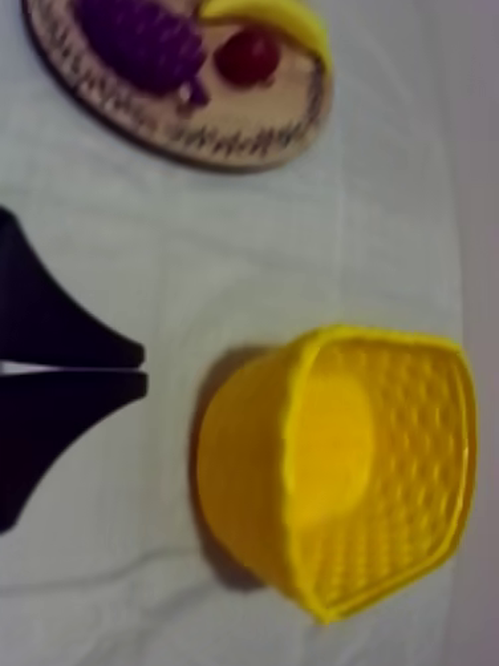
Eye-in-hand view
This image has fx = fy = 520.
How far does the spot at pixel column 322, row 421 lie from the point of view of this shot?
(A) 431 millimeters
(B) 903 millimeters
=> (A) 431 millimeters
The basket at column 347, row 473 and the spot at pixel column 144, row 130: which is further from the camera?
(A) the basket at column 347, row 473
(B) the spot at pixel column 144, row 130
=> (A) the basket at column 347, row 473
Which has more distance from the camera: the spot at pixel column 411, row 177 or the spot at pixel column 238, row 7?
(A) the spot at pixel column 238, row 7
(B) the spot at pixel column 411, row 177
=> (B) the spot at pixel column 411, row 177
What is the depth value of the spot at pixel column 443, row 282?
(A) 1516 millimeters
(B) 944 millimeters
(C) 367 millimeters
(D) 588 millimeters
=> (D) 588 millimeters
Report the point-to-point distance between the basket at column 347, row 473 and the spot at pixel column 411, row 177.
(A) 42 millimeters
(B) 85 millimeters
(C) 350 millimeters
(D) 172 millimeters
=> (C) 350 millimeters
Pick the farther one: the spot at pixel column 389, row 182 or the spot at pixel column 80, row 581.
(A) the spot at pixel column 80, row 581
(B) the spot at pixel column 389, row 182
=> (B) the spot at pixel column 389, row 182
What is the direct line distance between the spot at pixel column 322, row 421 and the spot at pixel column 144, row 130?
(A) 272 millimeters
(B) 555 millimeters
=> (A) 272 millimeters
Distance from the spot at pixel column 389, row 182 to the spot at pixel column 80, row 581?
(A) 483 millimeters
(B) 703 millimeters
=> (A) 483 millimeters
